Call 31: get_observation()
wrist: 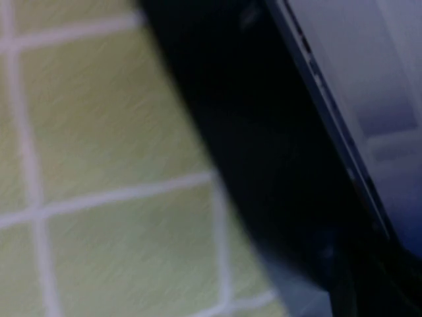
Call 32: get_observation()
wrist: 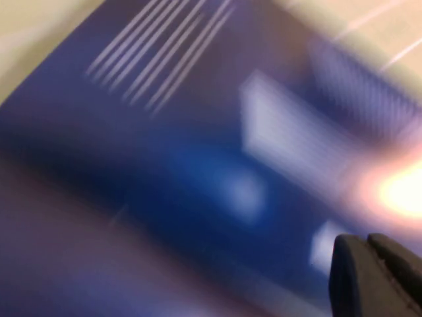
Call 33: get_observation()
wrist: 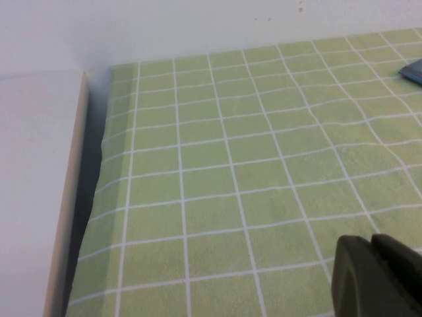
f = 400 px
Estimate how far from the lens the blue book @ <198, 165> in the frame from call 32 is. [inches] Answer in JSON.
{"answer_in": 9.9}
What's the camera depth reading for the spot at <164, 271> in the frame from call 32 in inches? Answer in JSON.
{"answer_in": 8.9}
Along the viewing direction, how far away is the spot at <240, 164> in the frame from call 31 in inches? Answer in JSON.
{"answer_in": 5.5}
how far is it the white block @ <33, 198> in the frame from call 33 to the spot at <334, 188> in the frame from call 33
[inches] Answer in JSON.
{"answer_in": 11.5}
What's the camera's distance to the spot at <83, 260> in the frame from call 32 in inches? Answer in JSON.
{"answer_in": 8.4}
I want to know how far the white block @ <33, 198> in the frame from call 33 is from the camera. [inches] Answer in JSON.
{"answer_in": 15.7}
